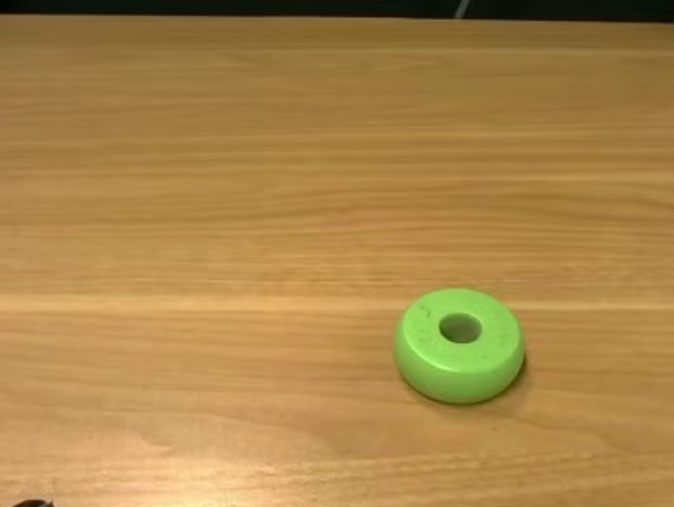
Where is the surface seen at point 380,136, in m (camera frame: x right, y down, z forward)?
(0.028, -0.072, 0.432)

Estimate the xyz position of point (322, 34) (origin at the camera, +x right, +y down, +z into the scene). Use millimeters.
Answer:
(-10, -174, 563)

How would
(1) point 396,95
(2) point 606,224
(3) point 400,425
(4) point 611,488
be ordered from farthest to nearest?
(1) point 396,95
(2) point 606,224
(3) point 400,425
(4) point 611,488

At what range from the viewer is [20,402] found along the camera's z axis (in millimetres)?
274

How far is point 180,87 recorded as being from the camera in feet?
1.612

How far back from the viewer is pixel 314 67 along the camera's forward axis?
51.3 cm

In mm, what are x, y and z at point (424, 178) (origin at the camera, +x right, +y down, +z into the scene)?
(51, -42, 395)

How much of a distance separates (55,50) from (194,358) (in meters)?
0.357

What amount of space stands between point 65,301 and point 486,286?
19.4 centimetres

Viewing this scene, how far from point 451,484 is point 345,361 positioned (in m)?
0.071

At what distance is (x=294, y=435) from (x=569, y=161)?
0.249m

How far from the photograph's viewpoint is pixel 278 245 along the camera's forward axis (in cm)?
34.9

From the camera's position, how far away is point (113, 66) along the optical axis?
1.702 ft

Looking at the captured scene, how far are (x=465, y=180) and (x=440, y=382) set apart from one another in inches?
6.51

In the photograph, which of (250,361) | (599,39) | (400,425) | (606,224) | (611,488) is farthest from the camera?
(599,39)

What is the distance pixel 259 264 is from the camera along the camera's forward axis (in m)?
0.337

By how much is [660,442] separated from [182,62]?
0.419 m

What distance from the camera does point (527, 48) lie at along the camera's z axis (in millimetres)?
537

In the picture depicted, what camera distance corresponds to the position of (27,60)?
20.80 inches

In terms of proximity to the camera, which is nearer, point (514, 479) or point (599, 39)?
point (514, 479)

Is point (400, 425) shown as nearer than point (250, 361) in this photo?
Yes

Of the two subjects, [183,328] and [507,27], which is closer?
[183,328]

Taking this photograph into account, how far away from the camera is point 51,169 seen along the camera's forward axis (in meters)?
0.410
